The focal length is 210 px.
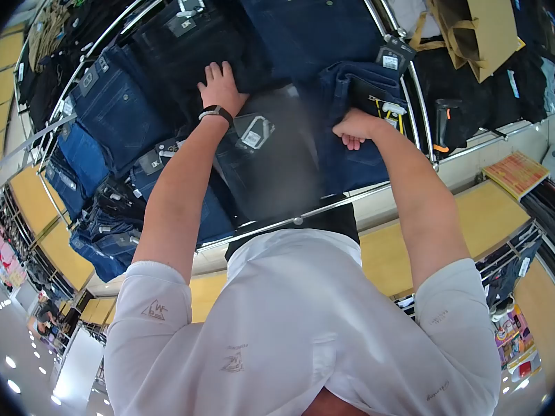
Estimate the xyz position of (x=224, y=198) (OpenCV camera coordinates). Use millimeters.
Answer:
(-159, -27, 630)

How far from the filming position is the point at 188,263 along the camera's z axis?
0.255 metres

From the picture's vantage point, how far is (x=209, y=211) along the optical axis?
2.087 feet

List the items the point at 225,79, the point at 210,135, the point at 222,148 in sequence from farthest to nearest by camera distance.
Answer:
the point at 222,148, the point at 225,79, the point at 210,135

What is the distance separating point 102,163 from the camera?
1.982 ft

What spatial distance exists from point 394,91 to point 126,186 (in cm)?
82.5

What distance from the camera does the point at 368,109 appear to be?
1.346ft

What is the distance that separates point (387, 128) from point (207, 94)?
39.0 cm

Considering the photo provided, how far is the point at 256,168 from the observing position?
1.916 feet

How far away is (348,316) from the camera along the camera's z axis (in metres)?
0.204

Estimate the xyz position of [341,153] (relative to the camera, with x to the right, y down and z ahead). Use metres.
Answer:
(0.160, -0.136, 0.506)

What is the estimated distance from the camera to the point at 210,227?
0.657 metres

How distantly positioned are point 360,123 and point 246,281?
0.380 meters

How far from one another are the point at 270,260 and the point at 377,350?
0.233 meters

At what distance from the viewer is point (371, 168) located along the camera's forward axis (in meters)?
0.481

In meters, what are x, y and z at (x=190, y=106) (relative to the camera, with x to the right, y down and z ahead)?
(-0.223, -0.254, 0.465)

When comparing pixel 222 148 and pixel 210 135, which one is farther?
pixel 222 148

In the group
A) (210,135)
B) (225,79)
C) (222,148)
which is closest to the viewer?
(210,135)

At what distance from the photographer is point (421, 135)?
17.72 inches

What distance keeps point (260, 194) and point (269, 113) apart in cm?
24.1

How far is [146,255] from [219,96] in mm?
360
